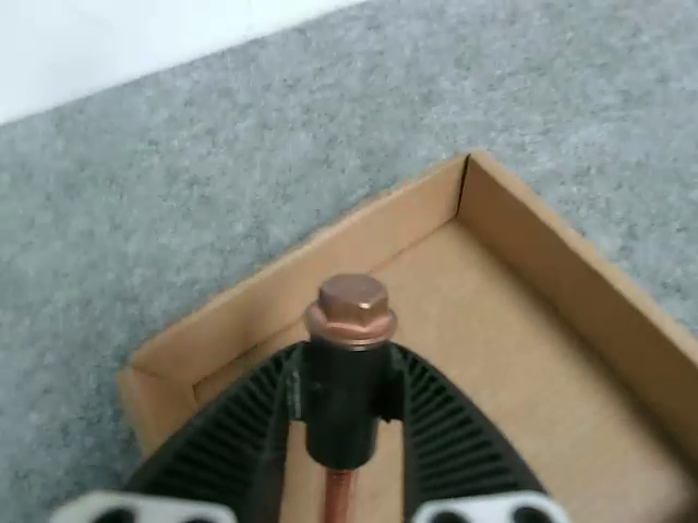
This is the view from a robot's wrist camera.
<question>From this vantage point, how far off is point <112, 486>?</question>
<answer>About 187 millimeters.</answer>
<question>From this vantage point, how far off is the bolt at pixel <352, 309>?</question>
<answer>About 104 millimeters.</answer>
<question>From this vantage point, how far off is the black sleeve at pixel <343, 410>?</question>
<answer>About 111 millimeters.</answer>
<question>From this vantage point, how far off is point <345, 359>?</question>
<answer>About 106 millimeters.</answer>
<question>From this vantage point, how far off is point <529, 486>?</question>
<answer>About 81 millimeters.</answer>
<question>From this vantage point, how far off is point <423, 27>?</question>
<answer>About 286 millimeters.</answer>
